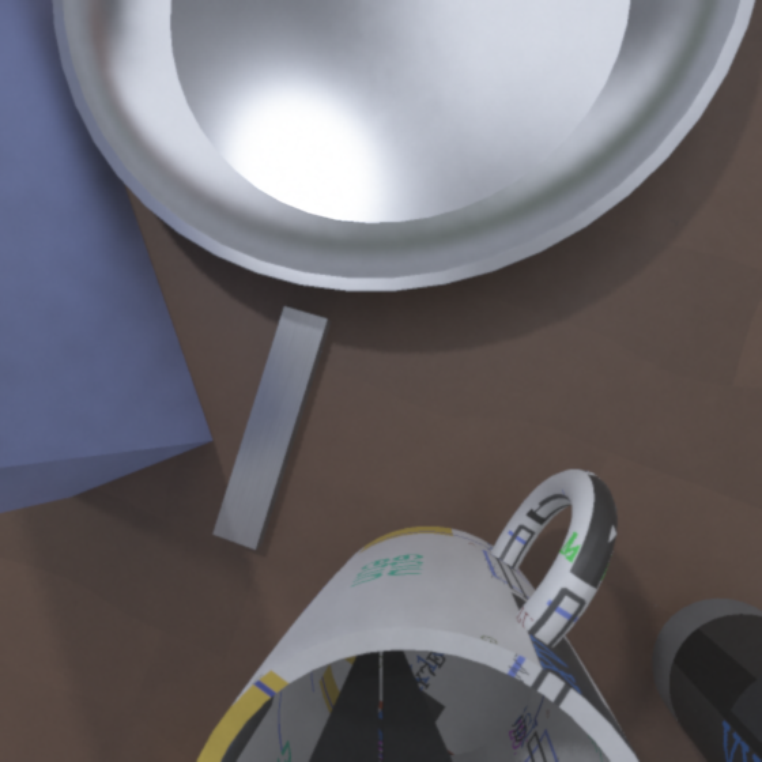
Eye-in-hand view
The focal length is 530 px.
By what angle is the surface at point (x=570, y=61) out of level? Around 0 degrees
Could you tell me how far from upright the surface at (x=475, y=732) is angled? Around 90 degrees
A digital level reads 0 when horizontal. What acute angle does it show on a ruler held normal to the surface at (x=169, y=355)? Around 0 degrees
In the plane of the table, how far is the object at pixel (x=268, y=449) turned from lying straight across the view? Around 73 degrees
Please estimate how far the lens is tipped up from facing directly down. Around 8 degrees
